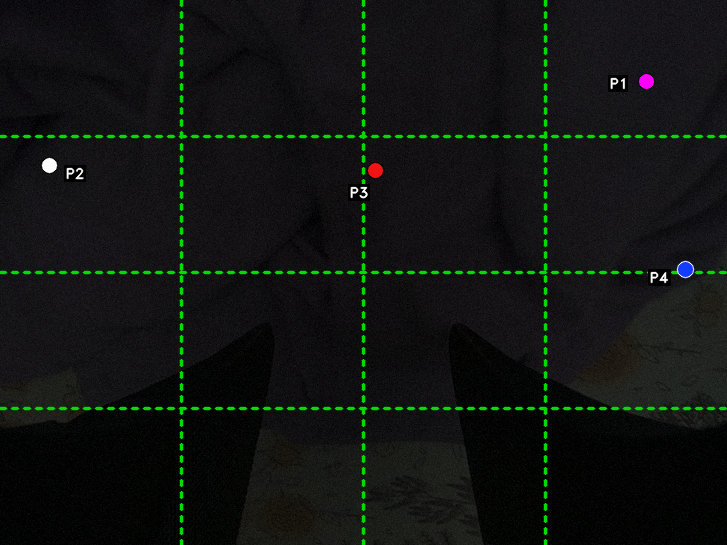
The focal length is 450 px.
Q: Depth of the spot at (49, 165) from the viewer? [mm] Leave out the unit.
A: 177
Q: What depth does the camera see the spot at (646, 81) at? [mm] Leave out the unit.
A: 111
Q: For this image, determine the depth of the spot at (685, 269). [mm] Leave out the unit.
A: 171
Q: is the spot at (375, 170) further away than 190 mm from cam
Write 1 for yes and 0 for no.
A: 0
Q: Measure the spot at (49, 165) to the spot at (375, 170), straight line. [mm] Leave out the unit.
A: 136
